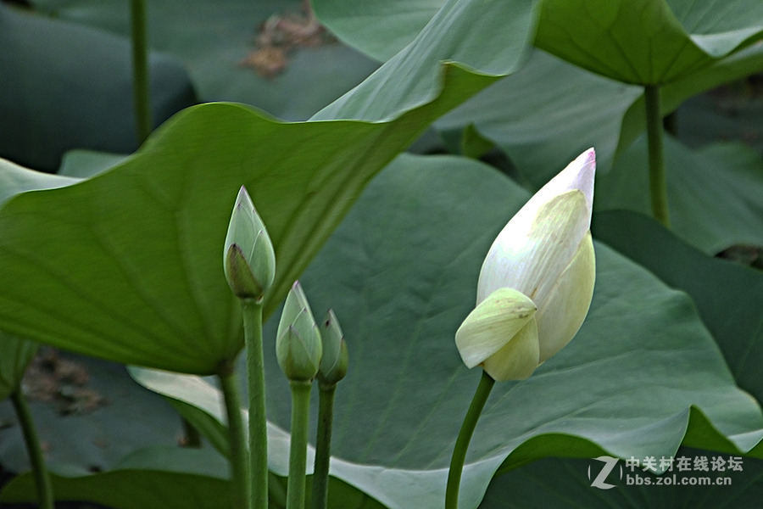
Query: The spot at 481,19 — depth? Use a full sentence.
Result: From the viewpoint of this photo, the spot at 481,19 is 70 centimeters away.
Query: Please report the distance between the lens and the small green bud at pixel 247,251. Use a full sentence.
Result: The estimated depth of the small green bud at pixel 247,251 from the camera is 61 centimeters.
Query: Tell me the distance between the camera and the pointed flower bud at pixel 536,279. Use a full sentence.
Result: In this image, the depth of the pointed flower bud at pixel 536,279 is roughly 62 centimeters.
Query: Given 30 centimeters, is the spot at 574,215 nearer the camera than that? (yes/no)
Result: No
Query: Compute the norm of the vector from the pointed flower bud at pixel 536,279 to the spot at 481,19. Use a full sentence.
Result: The actual distance between the pointed flower bud at pixel 536,279 and the spot at 481,19 is close to 16 centimeters.
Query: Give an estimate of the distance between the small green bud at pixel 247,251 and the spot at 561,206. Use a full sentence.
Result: From the small green bud at pixel 247,251 to the spot at 561,206 it is 15 centimeters.
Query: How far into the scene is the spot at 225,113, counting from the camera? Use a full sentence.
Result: By my estimate, the spot at 225,113 is 64 centimeters from the camera.
